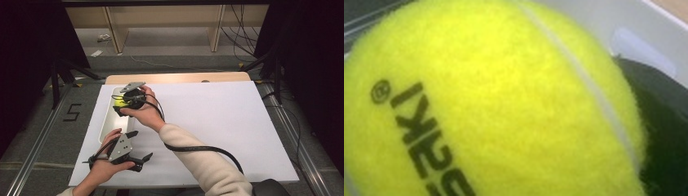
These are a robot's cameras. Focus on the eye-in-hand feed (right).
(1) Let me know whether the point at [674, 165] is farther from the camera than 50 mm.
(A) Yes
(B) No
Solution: A
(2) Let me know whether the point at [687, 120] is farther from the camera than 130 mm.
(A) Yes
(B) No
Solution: B
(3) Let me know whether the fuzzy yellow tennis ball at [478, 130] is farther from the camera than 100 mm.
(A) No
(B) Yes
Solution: A
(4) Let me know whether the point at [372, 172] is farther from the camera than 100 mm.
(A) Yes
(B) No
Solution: B
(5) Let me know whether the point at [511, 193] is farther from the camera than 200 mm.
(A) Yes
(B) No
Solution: B
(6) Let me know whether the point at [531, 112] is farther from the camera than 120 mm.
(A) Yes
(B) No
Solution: B
